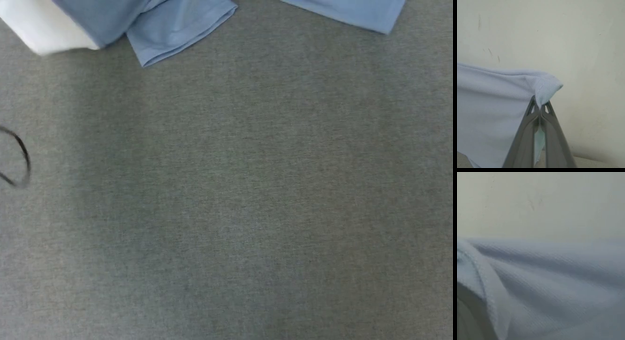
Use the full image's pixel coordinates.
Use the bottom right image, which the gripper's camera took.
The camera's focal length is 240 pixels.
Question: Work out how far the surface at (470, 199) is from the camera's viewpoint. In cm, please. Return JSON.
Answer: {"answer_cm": 22.5}

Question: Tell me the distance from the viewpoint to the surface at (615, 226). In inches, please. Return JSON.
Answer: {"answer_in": 12.1}

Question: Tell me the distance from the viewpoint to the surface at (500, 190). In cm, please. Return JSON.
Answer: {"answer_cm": 23.2}

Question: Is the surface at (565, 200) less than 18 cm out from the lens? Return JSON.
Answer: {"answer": false}

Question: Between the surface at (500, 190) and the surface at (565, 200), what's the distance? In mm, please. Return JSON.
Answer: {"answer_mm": 67}

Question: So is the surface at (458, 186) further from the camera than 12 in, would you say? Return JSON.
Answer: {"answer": false}

